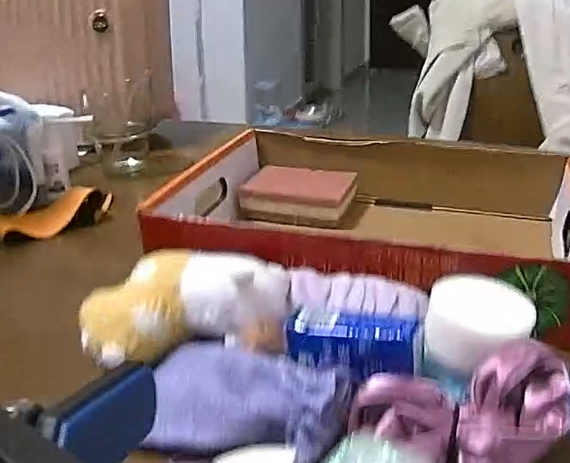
**Give the pixel coordinates of a pink sponge.**
<297, 192>

